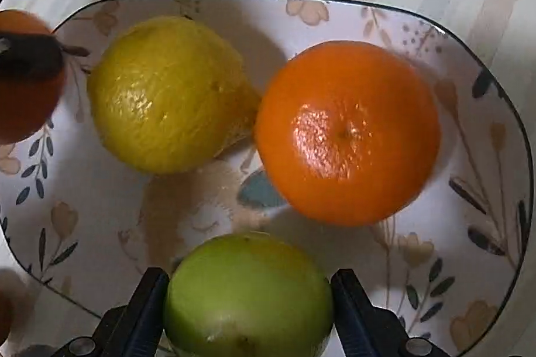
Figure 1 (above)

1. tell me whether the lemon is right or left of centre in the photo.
Left
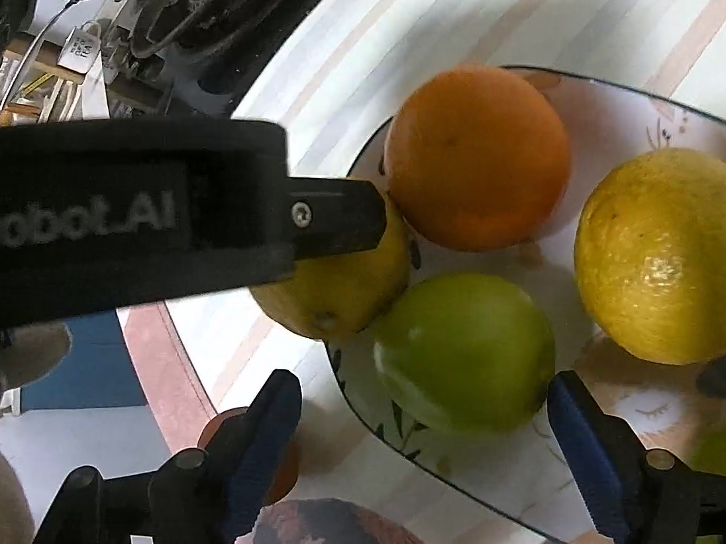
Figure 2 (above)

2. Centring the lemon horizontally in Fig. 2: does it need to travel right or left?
Left
